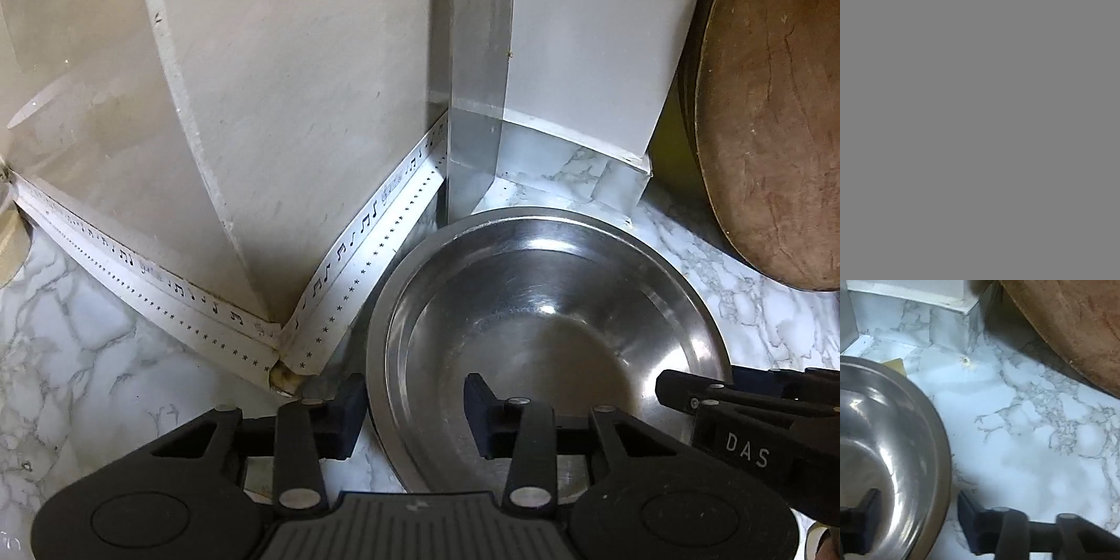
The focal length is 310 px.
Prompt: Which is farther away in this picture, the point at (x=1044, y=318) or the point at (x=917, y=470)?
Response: It would be the point at (x=1044, y=318).

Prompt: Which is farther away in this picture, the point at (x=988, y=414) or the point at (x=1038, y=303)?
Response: It would be the point at (x=988, y=414).

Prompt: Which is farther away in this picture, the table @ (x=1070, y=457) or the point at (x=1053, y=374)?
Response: It would be the point at (x=1053, y=374).

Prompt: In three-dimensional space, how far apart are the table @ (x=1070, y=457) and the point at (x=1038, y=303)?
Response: They're about 120 millimeters apart.

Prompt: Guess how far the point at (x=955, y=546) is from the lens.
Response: I'd estimate 185 millimeters.

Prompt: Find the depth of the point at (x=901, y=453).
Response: 179 millimeters, roughly.

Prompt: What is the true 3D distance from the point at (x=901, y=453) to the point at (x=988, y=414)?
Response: Roughly 95 millimeters.

